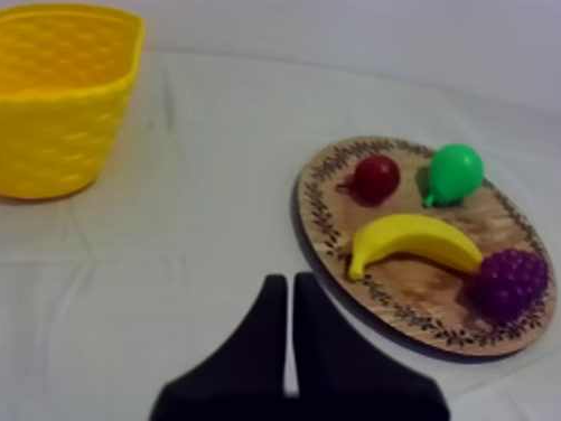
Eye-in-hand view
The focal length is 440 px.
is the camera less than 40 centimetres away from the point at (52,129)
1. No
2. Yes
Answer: 2
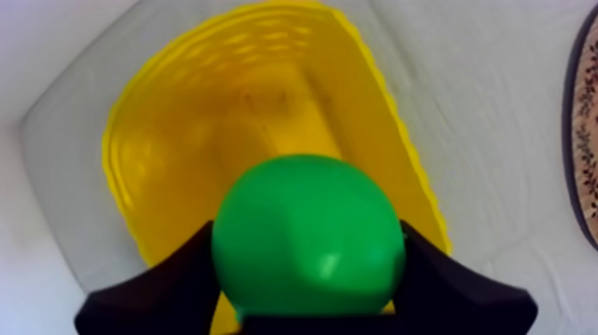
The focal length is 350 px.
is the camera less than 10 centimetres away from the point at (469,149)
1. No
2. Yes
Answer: 1
